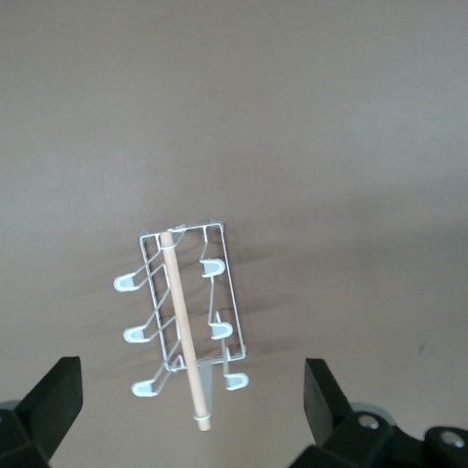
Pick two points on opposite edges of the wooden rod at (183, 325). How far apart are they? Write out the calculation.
Physical size ≈ 24.6 cm
Edges: (165, 232), (205, 430)
Size in the image = √((205 - 165)² + (430 - 232)²) = 202 px
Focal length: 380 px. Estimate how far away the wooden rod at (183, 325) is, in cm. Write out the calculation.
Depth = focal length · physical size / size in the image = 380 · 24.6 / 202 = 46.3 cm
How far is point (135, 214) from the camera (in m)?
0.61
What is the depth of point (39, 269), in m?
0.62
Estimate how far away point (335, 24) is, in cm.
56.9
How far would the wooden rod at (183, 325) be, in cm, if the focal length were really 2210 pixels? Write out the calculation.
Depth = focal length · physical size / size in the image = 2210 · 24.6 / 202 = 269.1 cm
